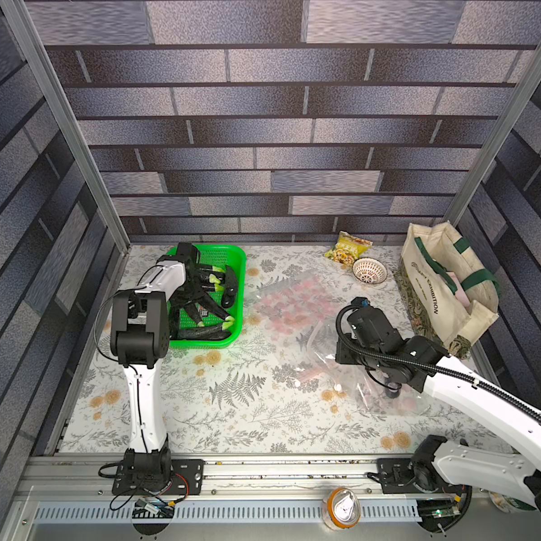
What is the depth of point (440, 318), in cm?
87.8
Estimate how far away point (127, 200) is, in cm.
112.1
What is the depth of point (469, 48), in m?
0.791
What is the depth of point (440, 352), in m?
0.544
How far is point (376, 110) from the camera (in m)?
0.907
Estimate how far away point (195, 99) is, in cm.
87.4
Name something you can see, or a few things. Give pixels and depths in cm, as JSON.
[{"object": "beige tote bag green handles", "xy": [459, 295], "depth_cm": 91.1}, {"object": "yellow snack packet", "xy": [348, 248], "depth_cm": 116.2}, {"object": "tape roll", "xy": [341, 507], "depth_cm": 62.3}, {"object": "small patterned bowl", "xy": [368, 269], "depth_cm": 113.3}, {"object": "aluminium base rail", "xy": [270, 499], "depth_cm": 74.3}]
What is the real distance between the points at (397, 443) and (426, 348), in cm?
39.0
